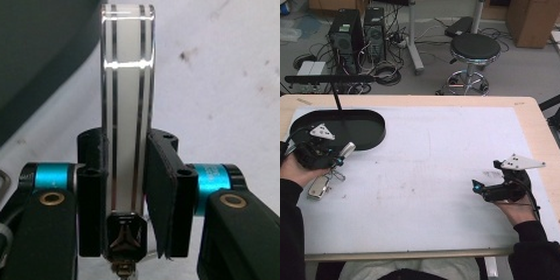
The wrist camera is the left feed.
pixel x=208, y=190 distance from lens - 8.2 cm
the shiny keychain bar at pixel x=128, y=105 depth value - 9.4 cm
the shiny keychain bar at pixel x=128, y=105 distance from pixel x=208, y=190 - 3.6 cm
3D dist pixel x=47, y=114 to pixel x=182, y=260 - 10.9 cm
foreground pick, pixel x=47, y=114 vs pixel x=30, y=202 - pixel x=30, y=202
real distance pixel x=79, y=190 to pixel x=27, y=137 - 9.8 cm
